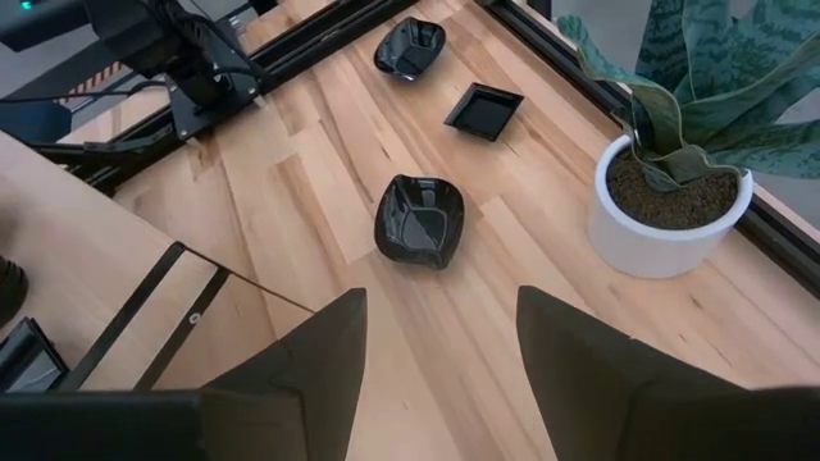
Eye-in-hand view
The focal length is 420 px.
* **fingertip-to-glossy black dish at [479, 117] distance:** 36.5 cm
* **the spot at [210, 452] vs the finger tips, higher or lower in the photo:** lower
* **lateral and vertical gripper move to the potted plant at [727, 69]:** 15.8 cm to the right, 6.0 cm up
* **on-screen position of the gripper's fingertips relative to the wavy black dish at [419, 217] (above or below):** below
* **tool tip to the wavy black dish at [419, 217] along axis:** 26.1 cm
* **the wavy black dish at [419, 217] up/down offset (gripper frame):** 6.2 cm down
